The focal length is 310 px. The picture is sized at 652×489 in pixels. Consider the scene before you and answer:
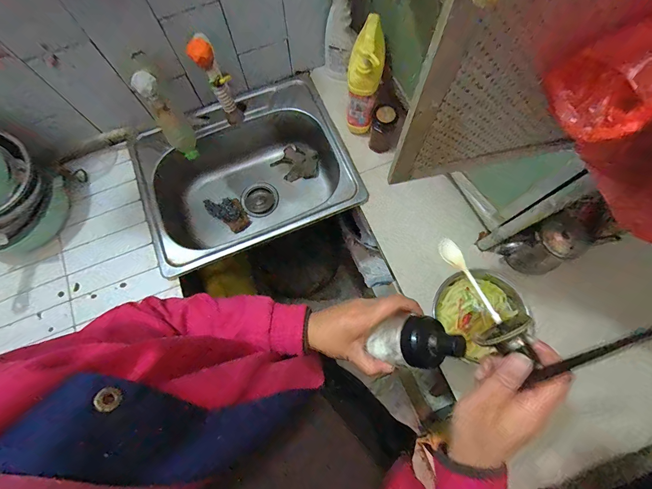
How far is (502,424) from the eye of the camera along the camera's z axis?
10.51 inches

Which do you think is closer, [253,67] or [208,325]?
[208,325]

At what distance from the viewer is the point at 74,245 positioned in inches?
28.50

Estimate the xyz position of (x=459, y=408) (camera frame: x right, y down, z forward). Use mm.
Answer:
(124, 153, 292)

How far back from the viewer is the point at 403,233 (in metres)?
0.744

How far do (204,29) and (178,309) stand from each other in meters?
0.609

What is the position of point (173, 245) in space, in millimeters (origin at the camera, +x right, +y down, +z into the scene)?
(-354, 2, 727)

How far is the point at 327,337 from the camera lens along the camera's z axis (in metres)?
0.384

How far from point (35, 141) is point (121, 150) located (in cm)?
18.4

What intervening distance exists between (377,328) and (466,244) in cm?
44.1

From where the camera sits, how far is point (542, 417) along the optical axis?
260 millimetres

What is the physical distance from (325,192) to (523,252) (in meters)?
0.506

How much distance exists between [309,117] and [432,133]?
0.654 metres

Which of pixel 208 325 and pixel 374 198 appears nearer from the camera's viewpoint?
pixel 208 325

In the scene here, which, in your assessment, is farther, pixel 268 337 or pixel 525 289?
pixel 525 289

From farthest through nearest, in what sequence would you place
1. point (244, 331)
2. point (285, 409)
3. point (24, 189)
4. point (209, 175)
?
point (209, 175), point (24, 189), point (244, 331), point (285, 409)

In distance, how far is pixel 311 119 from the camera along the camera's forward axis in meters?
0.870

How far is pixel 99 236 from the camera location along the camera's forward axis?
735 mm

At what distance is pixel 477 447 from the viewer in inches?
10.87

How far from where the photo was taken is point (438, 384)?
34.8 cm

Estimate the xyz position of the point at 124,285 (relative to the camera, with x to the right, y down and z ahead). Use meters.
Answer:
(-0.453, 0.091, 0.707)

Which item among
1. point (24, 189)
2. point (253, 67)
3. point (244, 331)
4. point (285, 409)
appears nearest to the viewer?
point (285, 409)

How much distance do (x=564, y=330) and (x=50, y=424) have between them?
0.817 meters
